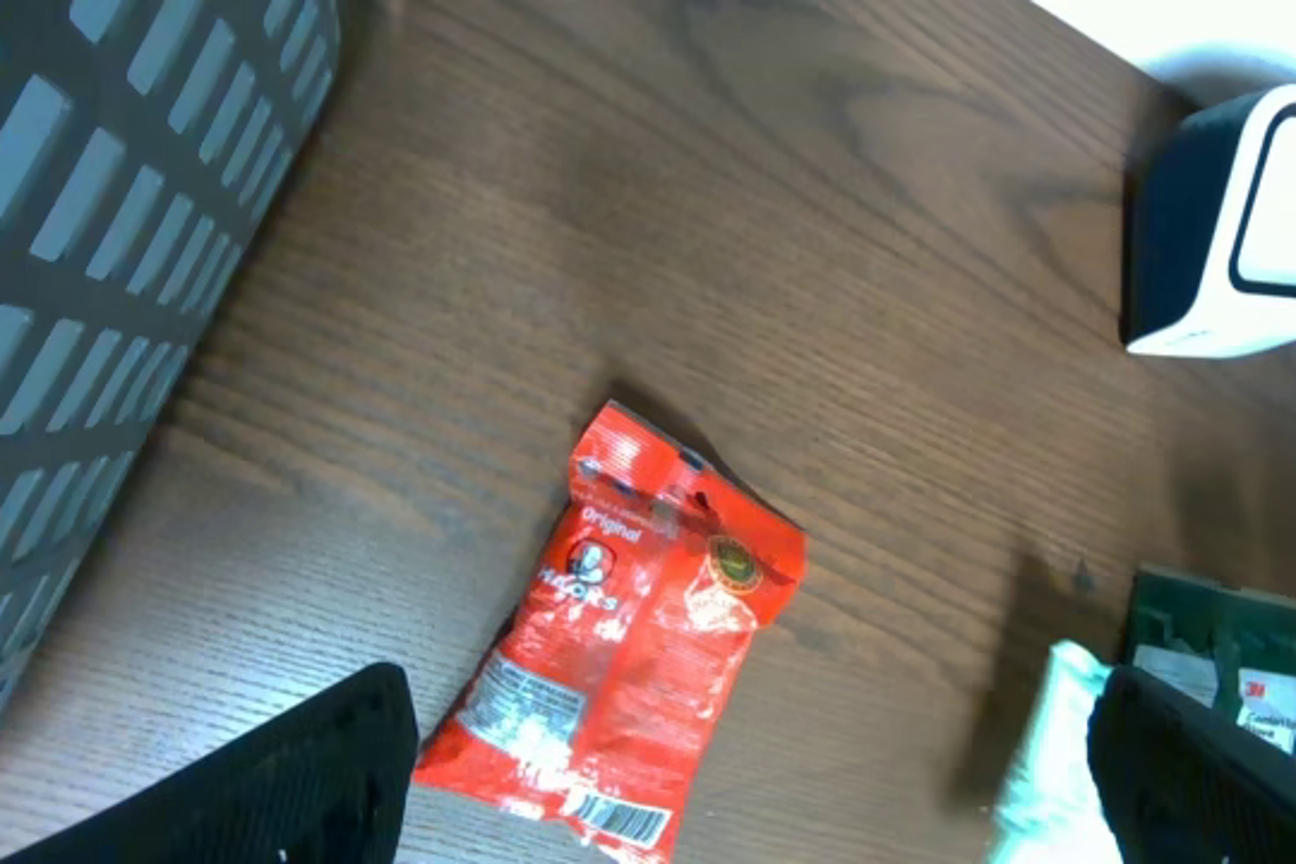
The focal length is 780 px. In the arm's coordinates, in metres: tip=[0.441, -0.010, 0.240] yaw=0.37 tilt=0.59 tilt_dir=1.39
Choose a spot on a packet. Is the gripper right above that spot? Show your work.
Packet: pixel (574, 735)
Where the gripper would land: (555, 540)
Error right in the image ~ 0.008 m
Error up in the image ~ -0.074 m
Image right, in the arm's axes = (cos(yaw), sin(yaw)) = (cos(0.37), sin(0.37)) = (0.932, 0.362)
Image up, in the arm's axes = (-sin(yaw), cos(yaw)) = (-0.362, 0.932)
Move = error right * image right + error up * image up = 0.008 * (0.932, 0.362) + (-0.074) * (-0.362, 0.932) = (0.034, -0.066) m
New position = tip + move = (0.441, -0.010) + (0.034, -0.066) = (0.475, -0.076) m
Distance to move = sqrt(0.034**2 + (-0.066)**2) = 0.074 m
Lined up (within 0.02 m)? 0.074 >= 0.02, so no
